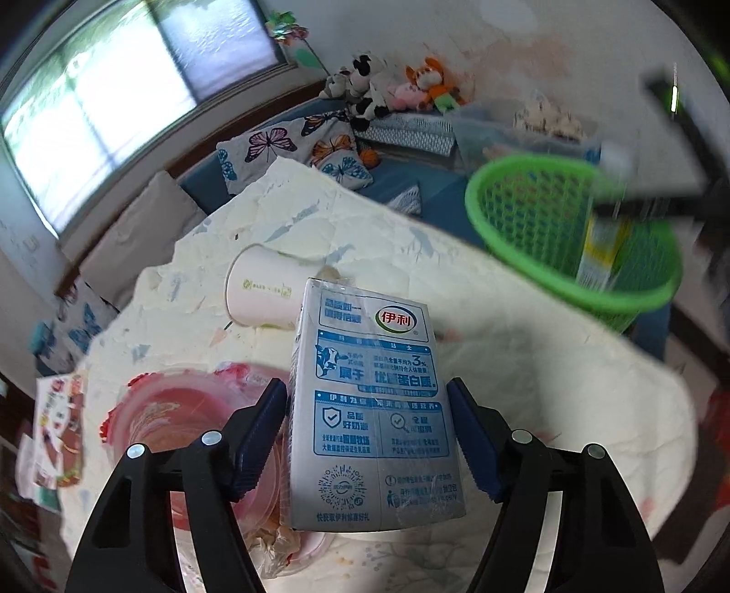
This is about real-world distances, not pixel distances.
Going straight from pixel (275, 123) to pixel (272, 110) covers 383 millimeters.
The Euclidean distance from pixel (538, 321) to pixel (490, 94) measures 1013 millimeters.
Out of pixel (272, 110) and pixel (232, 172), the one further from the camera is pixel (272, 110).
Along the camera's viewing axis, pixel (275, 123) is 971 millimeters out.
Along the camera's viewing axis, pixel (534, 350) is 169 millimeters out.
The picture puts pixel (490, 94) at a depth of 718 millimeters.
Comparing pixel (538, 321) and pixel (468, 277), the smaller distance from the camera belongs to pixel (538, 321).
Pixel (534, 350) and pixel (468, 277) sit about 83 millimeters from each other.
